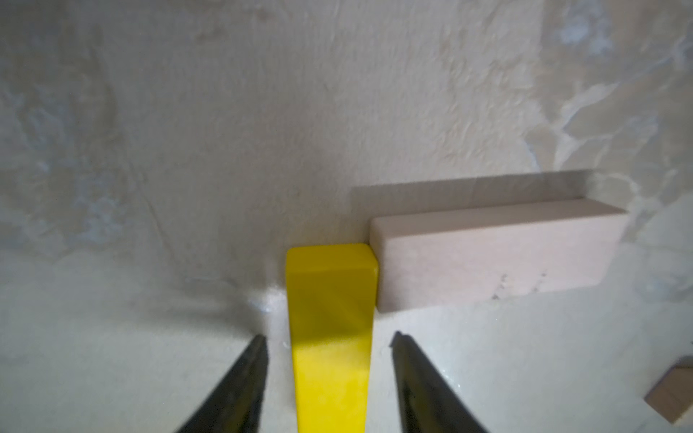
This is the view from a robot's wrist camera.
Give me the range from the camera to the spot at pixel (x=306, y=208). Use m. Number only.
0.08
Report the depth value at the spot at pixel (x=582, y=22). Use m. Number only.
0.08
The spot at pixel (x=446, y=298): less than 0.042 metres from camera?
no
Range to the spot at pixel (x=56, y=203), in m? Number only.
0.07
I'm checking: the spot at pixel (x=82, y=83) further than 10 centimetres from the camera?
no
